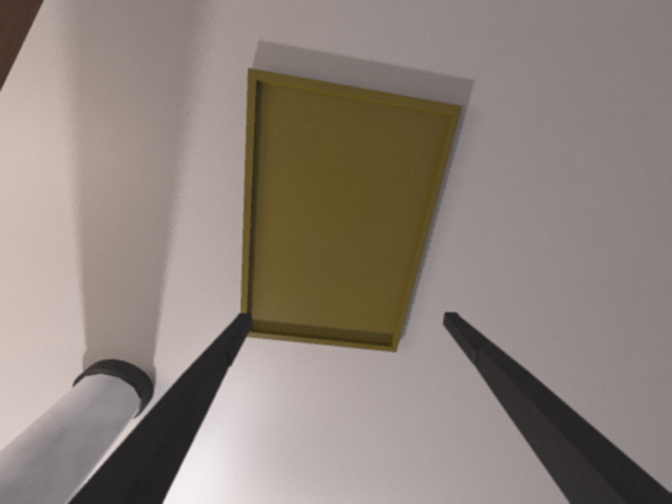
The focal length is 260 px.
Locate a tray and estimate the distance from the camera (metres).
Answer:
(337,208), 0.276 metres

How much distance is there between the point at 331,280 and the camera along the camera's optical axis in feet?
0.995

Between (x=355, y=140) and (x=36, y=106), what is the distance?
0.300 meters

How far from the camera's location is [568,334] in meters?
0.342

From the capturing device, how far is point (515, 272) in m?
0.310

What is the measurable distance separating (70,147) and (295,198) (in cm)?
22.3

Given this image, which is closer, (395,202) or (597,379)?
(395,202)

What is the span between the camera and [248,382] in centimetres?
35.3

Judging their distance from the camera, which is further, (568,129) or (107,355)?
(107,355)

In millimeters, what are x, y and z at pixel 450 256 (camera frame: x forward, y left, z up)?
(301, -134, -6)

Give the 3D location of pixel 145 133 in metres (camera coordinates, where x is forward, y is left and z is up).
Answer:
(0.250, 0.185, 0.115)

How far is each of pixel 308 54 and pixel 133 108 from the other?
0.563ft

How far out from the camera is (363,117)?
9.76 inches

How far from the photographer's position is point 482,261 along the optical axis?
0.998 ft

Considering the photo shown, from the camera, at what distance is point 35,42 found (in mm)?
224

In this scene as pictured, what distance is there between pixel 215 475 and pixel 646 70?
73.9cm

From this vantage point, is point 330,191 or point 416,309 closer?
point 330,191

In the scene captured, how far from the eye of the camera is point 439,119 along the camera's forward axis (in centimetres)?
25.0
